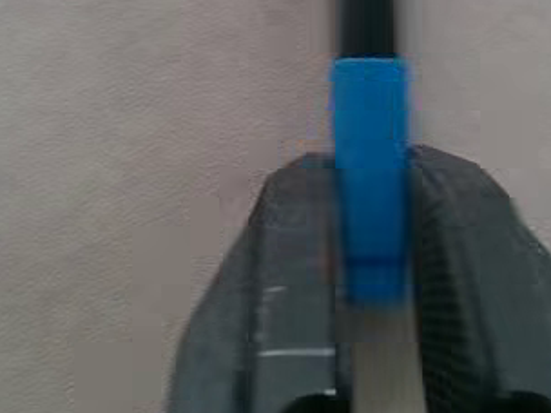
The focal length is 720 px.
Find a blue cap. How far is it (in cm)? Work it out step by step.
Position in the image: (368, 180)
Edge pixels: (368, 56), (377, 303)
Size in the image = √((377 - 368)² + (303 - 56)²) = 247 px
Physical size ≈ 3.4 cm
Distance from the camera = focal length · physical size / size in the image = 720 · 3.4 / 247 = 9.9 cm
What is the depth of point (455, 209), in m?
0.080
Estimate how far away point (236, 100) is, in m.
0.102
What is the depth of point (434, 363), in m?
0.075
